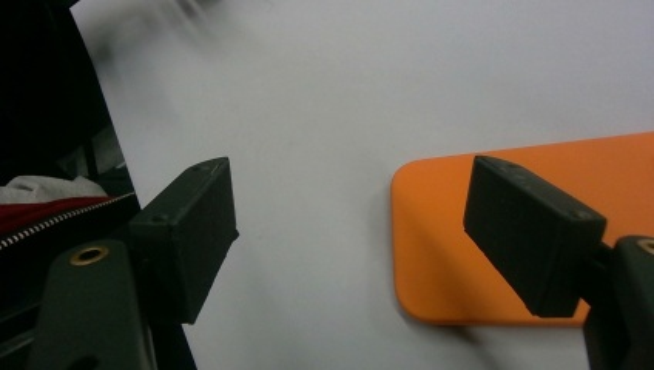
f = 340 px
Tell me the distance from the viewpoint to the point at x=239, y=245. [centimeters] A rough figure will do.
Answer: Estimated at 18 cm.
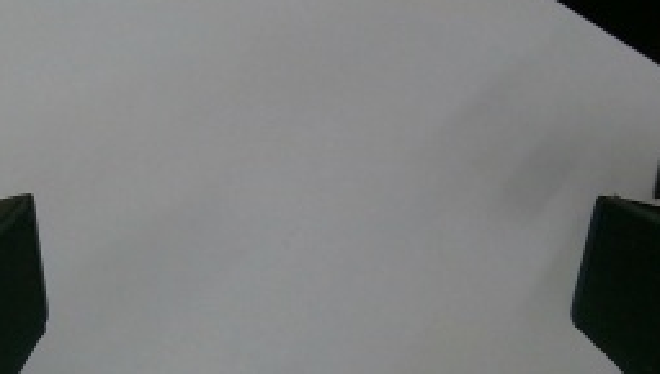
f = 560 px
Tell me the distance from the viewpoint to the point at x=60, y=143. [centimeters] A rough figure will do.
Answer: Estimated at 28 cm.
